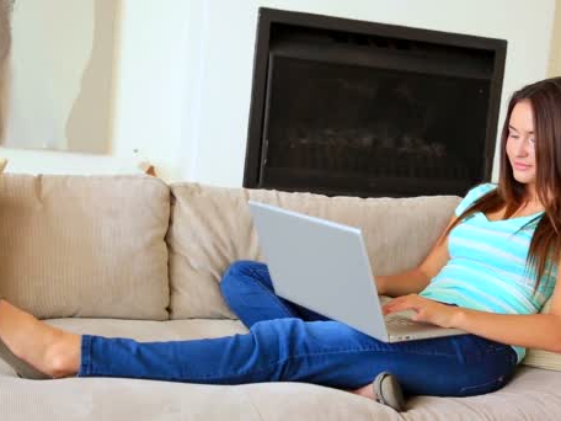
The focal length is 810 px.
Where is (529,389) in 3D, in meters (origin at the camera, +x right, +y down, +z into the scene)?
(0.47, 0.34, 1.56)

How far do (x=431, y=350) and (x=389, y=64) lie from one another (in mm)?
2421

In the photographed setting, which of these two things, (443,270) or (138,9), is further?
(138,9)

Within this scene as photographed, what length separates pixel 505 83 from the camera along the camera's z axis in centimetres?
377

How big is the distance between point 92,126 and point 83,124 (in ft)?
0.14

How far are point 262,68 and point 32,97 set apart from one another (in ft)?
3.22

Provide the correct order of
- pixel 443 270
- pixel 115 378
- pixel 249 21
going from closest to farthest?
pixel 115 378, pixel 443 270, pixel 249 21

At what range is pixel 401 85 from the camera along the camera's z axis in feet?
12.3

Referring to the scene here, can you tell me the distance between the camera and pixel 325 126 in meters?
3.68

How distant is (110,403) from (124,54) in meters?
2.55

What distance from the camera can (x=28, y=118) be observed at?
3408mm

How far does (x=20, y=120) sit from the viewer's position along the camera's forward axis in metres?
3.40

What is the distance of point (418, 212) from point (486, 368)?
0.65 metres

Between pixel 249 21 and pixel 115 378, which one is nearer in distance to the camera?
pixel 115 378

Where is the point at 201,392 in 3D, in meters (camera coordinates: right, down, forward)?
(-0.13, 0.29, 1.31)

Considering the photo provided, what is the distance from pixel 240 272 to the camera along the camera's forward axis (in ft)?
6.05

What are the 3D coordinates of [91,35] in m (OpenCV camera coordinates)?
(-0.81, -0.75, 3.45)

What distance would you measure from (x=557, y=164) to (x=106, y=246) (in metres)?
0.97

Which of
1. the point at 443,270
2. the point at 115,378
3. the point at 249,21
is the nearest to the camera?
the point at 115,378

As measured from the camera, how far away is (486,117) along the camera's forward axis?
3.81 meters

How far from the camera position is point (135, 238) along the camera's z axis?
72.2 inches

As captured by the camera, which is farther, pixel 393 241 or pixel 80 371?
pixel 393 241

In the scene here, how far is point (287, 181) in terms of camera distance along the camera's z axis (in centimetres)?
360
